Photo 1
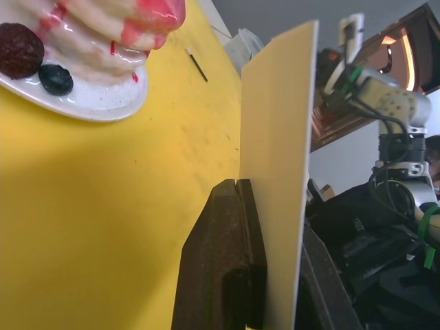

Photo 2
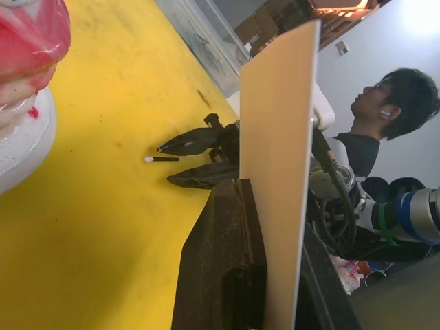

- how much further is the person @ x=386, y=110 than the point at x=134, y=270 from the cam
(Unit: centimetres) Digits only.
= 75.5
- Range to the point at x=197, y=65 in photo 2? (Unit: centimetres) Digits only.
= 43.1
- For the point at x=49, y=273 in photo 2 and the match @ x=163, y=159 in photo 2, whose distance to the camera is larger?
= match @ x=163, y=159 in photo 2
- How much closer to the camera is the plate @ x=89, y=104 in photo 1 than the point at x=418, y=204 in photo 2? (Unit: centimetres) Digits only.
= 17.5
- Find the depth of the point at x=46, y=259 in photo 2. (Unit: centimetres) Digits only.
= 11.7
